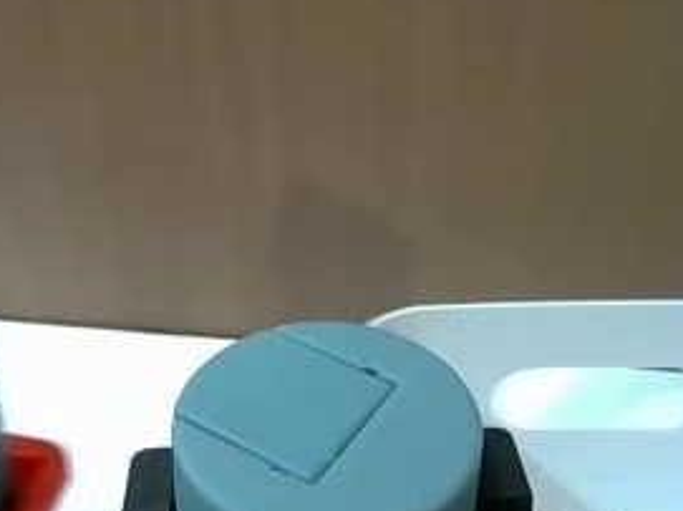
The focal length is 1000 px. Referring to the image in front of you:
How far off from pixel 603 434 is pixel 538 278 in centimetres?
11.9

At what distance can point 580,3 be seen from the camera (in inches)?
16.60

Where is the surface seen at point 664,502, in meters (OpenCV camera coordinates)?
(0.130, 0.099, 0.416)

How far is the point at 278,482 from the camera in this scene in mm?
136

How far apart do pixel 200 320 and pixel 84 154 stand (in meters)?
0.114

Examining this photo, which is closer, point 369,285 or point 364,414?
point 364,414

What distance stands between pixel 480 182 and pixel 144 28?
0.176 m

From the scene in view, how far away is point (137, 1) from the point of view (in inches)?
17.79

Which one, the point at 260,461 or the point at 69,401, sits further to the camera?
the point at 69,401

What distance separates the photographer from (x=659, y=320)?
1.219ft

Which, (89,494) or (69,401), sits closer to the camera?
(89,494)

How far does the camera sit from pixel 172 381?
53.1 cm

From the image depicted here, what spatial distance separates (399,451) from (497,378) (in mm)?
247

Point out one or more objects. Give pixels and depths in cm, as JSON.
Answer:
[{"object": "pale blue lid", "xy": [328, 449], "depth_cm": 14.1}]

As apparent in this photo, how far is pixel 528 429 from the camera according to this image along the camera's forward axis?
40.0cm

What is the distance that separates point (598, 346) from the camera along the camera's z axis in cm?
37.6

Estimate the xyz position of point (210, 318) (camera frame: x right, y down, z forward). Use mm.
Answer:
(-73, 34, 551)

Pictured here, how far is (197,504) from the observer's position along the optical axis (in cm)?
13.7
